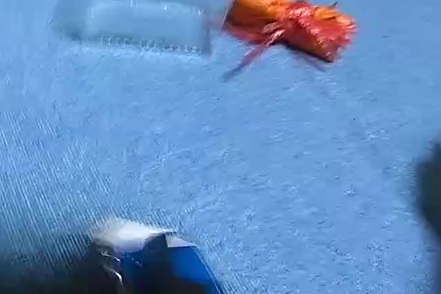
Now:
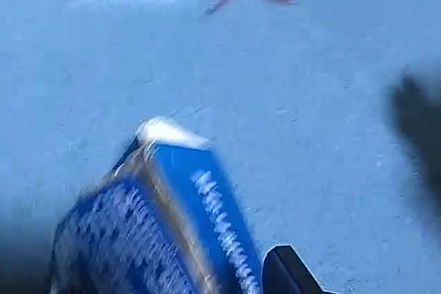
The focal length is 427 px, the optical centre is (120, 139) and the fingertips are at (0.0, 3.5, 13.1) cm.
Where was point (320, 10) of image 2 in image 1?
[357, 76]
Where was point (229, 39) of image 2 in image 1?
[252, 108]
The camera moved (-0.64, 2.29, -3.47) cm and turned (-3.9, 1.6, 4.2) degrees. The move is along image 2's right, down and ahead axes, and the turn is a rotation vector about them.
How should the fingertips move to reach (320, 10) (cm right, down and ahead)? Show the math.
Same point in image 1: (357, 76)
Lens distortion: too large to triangulate
Estimated depth ≈ 22.2 cm
Right of the camera ≈ 11.6 cm
Down from the camera ≈ -7.5 cm
From the fingertips = (right, down, depth) − fingertips = (11.6, -7.5, 22.2) − (0.0, 3.5, 13.1) = (11.6, -11.0, 9.1) cm
Between the fingers? no
